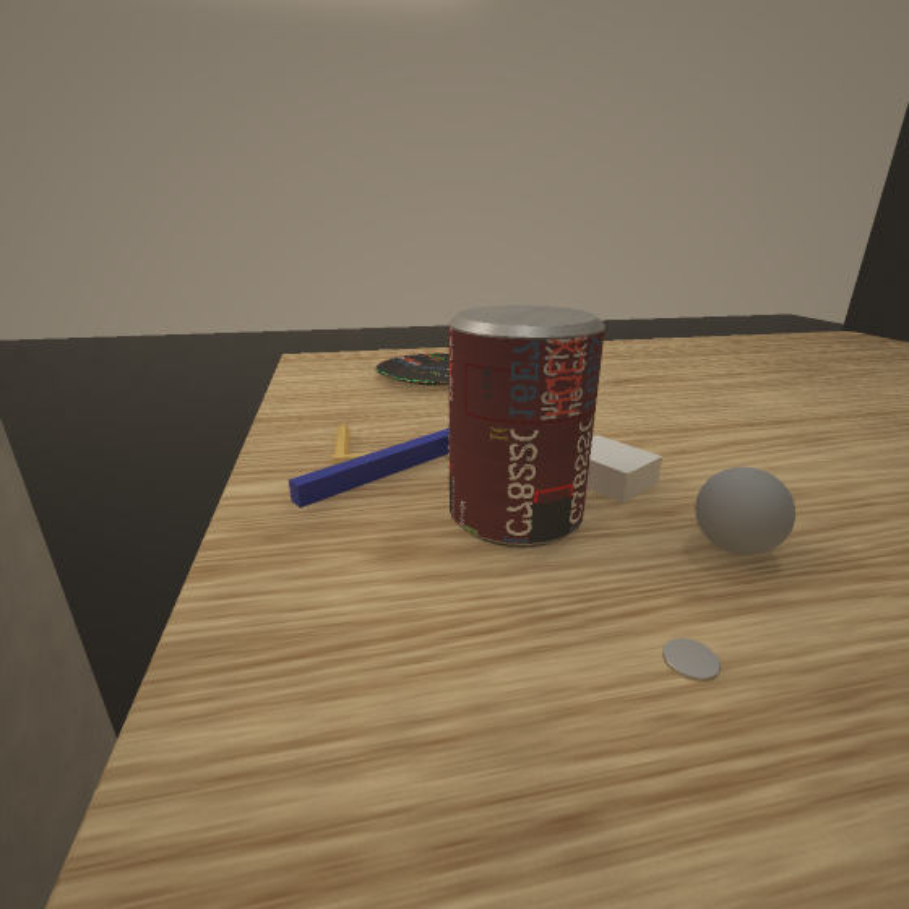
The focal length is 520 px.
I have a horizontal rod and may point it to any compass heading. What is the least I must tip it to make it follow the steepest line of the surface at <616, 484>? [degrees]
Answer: 90°
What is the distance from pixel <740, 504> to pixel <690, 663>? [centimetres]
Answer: 8 centimetres
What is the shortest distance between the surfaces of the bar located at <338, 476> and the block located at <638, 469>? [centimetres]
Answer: 8 centimetres
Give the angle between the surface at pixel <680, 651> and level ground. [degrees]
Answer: 0°
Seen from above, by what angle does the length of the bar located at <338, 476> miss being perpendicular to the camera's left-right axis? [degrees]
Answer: 47°
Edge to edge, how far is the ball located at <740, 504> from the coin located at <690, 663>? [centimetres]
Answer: 6 centimetres
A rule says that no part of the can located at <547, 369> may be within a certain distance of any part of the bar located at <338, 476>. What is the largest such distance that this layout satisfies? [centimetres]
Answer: 5 centimetres
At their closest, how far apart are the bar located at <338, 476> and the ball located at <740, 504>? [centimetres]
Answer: 17 centimetres
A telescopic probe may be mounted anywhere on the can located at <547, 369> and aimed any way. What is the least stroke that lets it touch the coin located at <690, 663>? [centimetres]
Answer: 7 centimetres
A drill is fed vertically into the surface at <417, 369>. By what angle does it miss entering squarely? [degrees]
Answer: 2°
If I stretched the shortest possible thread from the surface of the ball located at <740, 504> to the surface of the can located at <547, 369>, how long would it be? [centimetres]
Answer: 5 centimetres
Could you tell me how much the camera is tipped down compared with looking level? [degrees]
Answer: 23°
